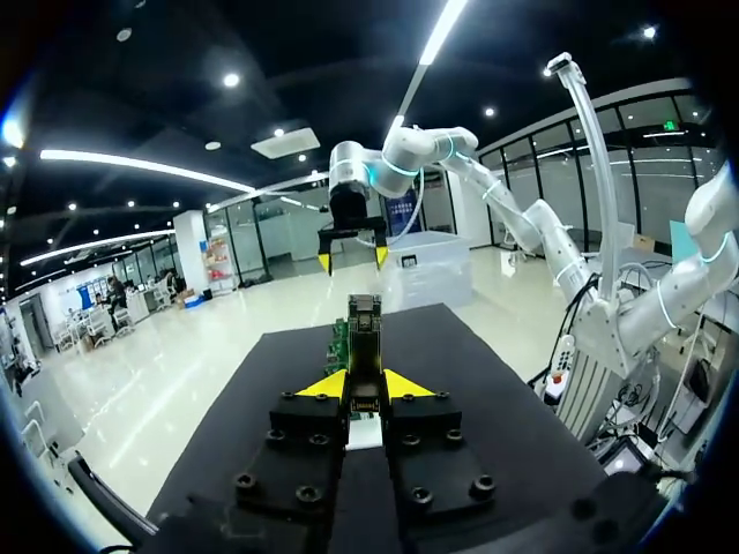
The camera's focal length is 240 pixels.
depth reading for the spot at (469, 120): 3.30 m
true distance the spot at (277, 232) to the spot at (469, 120): 4.69 m
the spot at (510, 177) camera depth: 4.28 m
est. distance the spot at (447, 286) to the spot at (299, 132): 2.88 m
the spot at (510, 177) → the spot at (491, 152) length: 0.85 m
